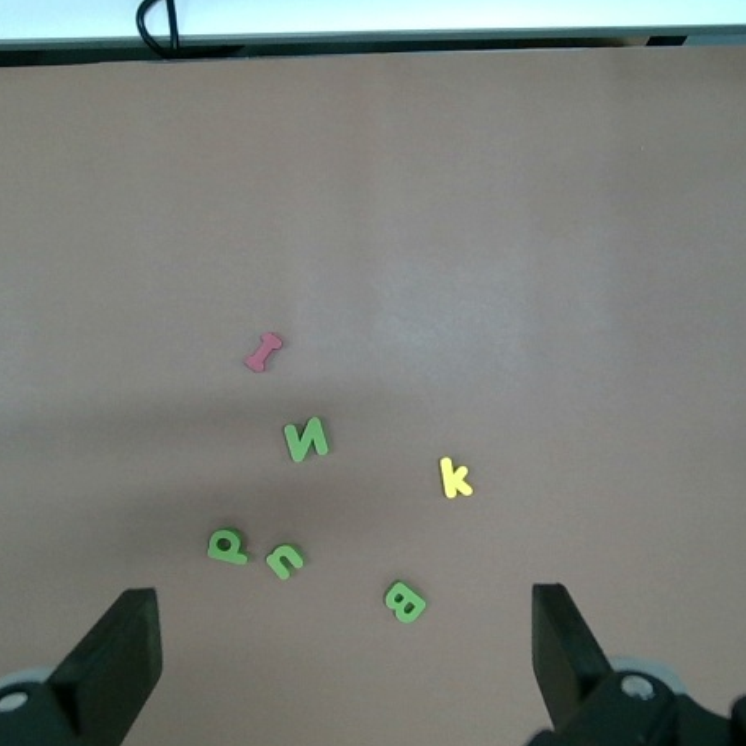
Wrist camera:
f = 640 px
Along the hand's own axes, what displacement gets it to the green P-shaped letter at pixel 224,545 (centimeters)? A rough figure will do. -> left by 12 cm; down by 13 cm; forward by 34 cm
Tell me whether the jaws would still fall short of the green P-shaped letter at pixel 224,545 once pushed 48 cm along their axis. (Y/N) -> N
